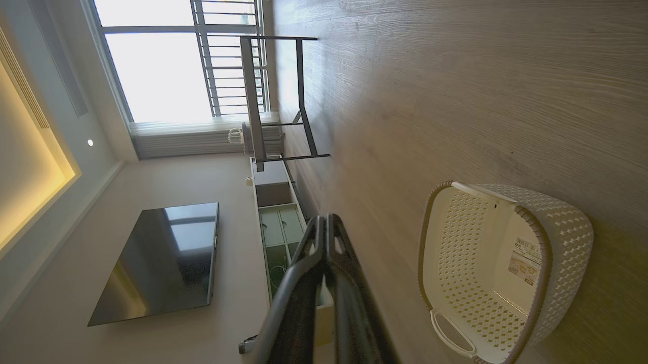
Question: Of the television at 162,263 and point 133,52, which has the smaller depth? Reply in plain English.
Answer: Looking at the television at 162,263 and point 133,52, what sits nearer the lens is the television at 162,263.

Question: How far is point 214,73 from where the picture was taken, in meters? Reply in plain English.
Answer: The camera sees point 214,73 at a depth of 3.57 meters.

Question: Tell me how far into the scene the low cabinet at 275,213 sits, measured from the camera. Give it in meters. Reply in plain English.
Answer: The range from the camera to the low cabinet at 275,213 is 1.92 meters.

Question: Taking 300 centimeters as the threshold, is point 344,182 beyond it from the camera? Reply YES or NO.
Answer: NO

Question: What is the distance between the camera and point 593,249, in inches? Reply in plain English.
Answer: The camera sees point 593,249 at a depth of 14 inches.

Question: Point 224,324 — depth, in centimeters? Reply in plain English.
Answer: Along the camera's viewing axis, point 224,324 is 156 centimeters out.

